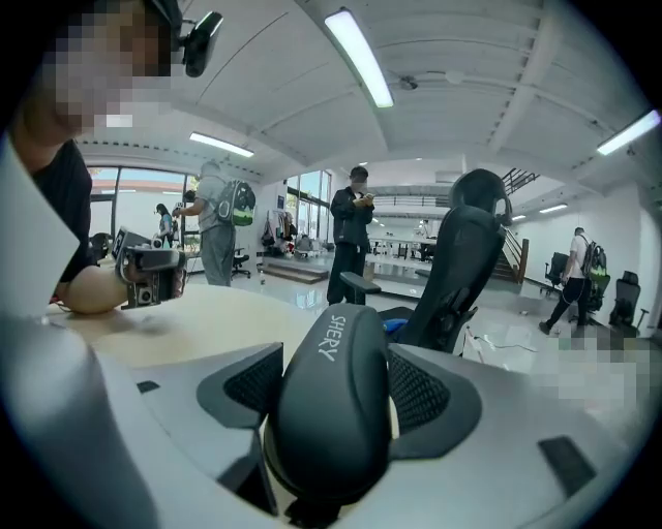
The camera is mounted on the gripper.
What depth would a depth sensor at the camera report for the spot at pixel (343, 124) in metres? Answer in a sentence.

In camera coordinates, the spot at pixel (343, 124) has a depth of 2.01m.

What depth would a depth sensor at the camera report for the spot at pixel (323, 146) in metres? Answer in a sentence.

In camera coordinates, the spot at pixel (323, 146) has a depth of 2.69m.

What depth would a depth sensor at the camera report for the spot at pixel (298, 131) in metres? Answer in a sentence.

In camera coordinates, the spot at pixel (298, 131) has a depth of 2.22m.

What depth would a depth sensor at the camera report for the spot at pixel (359, 149) in metres? Answer in a sentence.

In camera coordinates, the spot at pixel (359, 149) has a depth of 2.70m.

What depth would a depth sensor at the camera report for the spot at pixel (319, 141) in metres? Answer in a sentence.

In camera coordinates, the spot at pixel (319, 141) has a depth of 2.51m.

What depth would a depth sensor at the camera report for the spot at pixel (401, 292) in metres? Answer in a sentence.

In camera coordinates, the spot at pixel (401, 292) has a depth of 2.53m.

Measure the straight-line distance from the spot at pixel (323, 146) to the spot at pixel (319, 141). Give it in metres. Answer in a sentence.

In the real scene, the spot at pixel (323, 146) and the spot at pixel (319, 141) are separated by 0.19m, point to point.

I'm wondering how far the spot at pixel (359, 149) is from the spot at pixel (298, 131). Give it in metres. Answer in a sentence.

The segment joining the spot at pixel (298, 131) and the spot at pixel (359, 149) has a length of 1.24m.

